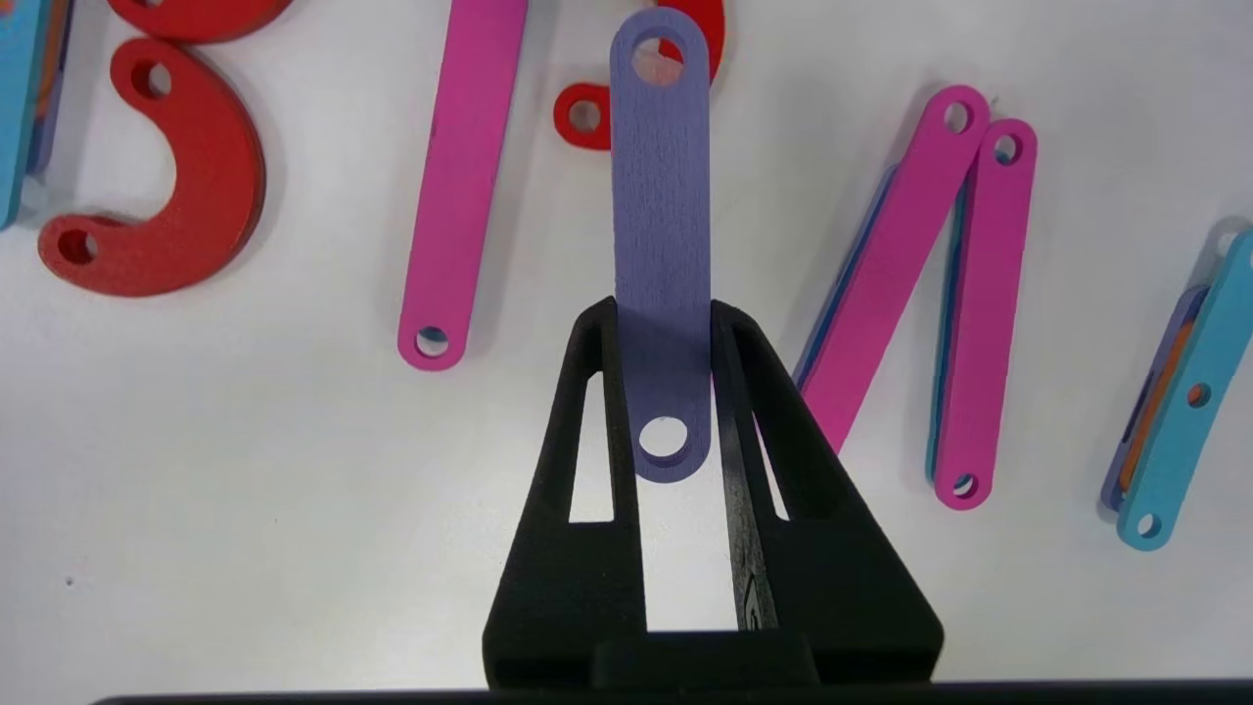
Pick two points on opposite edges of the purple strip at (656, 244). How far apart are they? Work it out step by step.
Physical size ≈ 1.8 cm
Endpoints: (614, 245), (710, 244)
Size in pixels = √((710 - 614)² + (245 - 244)²) = 96 px
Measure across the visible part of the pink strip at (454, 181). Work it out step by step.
Physical size ≈ 2.0 cm
Endpoints: (422, 176), (494, 188)
Size in pixels = √((494 - 422)² + (188 - 176)²) = 73 px
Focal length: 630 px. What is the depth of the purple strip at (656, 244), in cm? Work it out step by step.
Distance from the camera = focal length · physical size / size in pixels = 630 · 1.8 / 96 = 11.8 cm
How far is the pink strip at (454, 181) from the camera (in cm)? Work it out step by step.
Distance from the camera = focal length · physical size / size in pixels = 630 · 2.0 / 73 = 17.3 cm
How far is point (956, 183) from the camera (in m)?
0.193
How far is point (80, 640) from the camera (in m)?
0.201
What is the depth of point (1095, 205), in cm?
21.3
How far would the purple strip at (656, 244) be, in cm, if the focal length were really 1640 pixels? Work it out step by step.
Distance from the camera = focal length · physical size / size in pixels = 1640 · 1.8 / 96 = 30.8 cm
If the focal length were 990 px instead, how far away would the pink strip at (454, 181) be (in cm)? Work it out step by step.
Distance from the camera = focal length · physical size / size in pixels = 990 · 2.0 / 73 = 27.1 cm
